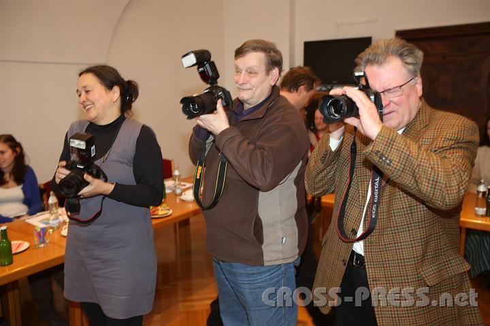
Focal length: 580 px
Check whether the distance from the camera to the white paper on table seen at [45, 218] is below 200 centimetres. Nope
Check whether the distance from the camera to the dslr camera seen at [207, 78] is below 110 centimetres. Nope
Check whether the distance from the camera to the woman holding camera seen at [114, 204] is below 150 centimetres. Nope
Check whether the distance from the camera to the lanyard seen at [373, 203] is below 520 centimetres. Yep
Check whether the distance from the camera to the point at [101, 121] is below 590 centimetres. Yep
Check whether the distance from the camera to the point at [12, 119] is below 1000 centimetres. Yep
